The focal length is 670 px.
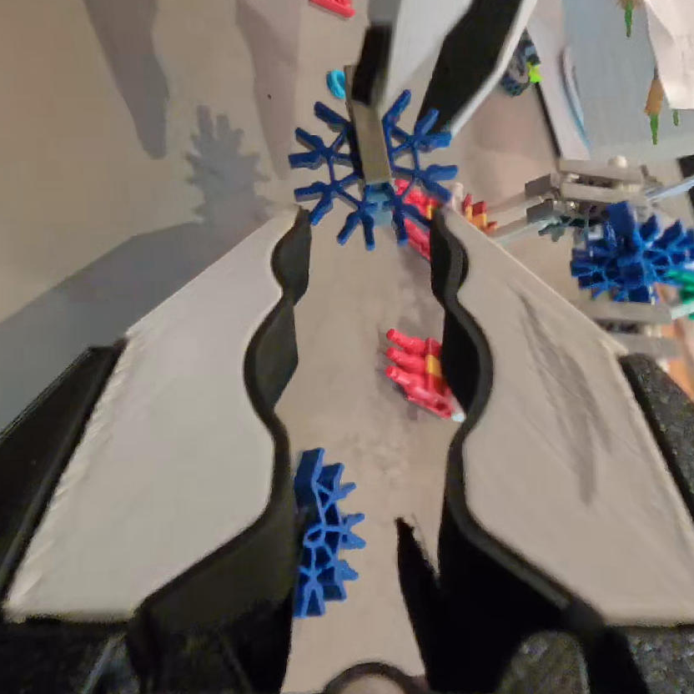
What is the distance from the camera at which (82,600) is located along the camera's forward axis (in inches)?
2.64

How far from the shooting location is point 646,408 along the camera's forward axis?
0.277ft

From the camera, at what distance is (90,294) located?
0.455 ft

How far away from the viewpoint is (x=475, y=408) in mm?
89

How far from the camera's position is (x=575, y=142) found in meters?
0.41

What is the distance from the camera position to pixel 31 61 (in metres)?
0.14

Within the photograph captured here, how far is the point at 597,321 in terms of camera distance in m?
0.19

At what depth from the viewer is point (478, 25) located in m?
0.15

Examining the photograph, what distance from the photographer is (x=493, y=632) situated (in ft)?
0.26
